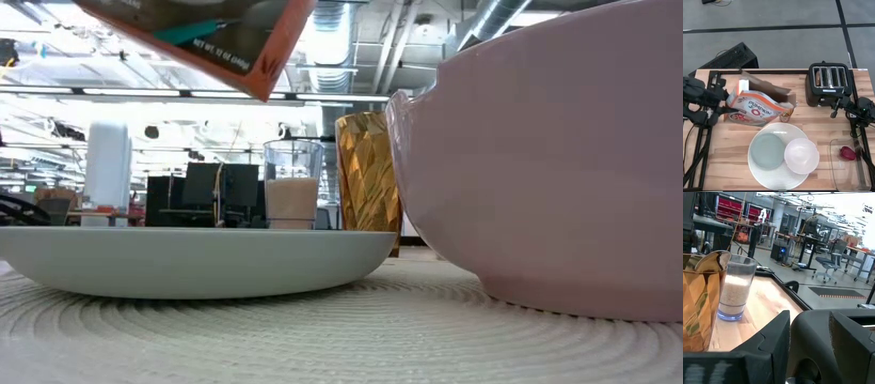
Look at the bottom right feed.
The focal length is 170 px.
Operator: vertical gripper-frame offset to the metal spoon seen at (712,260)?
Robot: Approximately 7 mm up.
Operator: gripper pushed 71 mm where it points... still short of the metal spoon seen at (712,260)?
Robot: Yes.
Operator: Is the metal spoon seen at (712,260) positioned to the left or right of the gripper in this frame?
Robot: For the metal spoon seen at (712,260), it's left.
